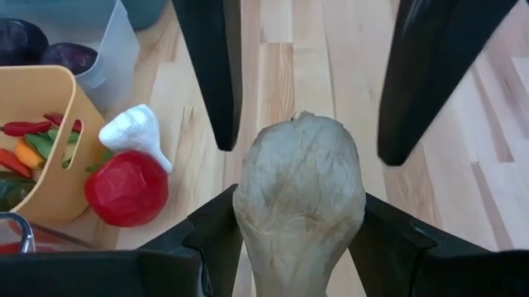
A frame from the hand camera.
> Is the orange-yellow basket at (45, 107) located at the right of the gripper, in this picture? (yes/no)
no
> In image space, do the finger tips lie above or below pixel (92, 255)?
above
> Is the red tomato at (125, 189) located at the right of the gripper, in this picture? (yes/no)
no
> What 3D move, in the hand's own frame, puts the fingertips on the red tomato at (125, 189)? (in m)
left: 0.126 / down: 0.048 / forward: 0.096
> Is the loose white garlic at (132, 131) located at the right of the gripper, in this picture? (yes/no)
no
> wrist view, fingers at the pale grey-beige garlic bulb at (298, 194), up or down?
up
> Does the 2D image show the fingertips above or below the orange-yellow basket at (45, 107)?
below
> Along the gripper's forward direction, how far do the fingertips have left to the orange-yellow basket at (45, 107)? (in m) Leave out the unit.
0.195
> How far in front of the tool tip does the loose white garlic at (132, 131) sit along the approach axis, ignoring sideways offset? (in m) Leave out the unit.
0.147
